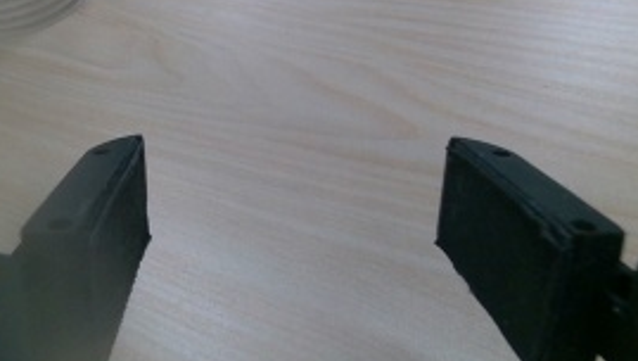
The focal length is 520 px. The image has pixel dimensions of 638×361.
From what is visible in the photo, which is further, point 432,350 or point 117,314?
point 432,350

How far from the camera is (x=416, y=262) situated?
16.0 centimetres

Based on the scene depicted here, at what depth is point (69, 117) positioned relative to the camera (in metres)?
0.20

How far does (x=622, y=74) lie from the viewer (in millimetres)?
203

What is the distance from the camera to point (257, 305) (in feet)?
0.50

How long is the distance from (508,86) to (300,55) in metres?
0.08

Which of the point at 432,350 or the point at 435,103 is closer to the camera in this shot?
the point at 432,350

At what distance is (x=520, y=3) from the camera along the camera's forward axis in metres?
0.23

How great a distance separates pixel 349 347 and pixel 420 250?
0.121 feet

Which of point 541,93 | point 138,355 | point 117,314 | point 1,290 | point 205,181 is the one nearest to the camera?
point 1,290

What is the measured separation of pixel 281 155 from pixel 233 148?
0.70 inches

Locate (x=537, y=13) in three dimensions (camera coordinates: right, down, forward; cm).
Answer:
(9.1, -7.1, 22.5)

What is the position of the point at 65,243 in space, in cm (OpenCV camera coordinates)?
(-3.4, 0.9, 6.6)

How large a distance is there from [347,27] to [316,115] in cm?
5.3

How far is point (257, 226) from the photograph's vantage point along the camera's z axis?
0.17 m

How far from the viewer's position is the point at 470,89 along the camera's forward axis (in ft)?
0.66

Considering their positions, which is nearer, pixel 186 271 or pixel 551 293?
pixel 551 293

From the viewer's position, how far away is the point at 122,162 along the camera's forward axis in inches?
3.40

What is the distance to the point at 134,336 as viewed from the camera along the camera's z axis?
0.479ft

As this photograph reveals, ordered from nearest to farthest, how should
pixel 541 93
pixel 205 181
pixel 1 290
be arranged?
pixel 1 290 → pixel 205 181 → pixel 541 93

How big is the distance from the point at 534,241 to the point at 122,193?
0.208ft

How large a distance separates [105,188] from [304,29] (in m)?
0.16

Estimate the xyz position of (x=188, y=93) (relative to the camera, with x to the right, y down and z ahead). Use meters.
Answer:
(-0.053, -0.035, 0.201)
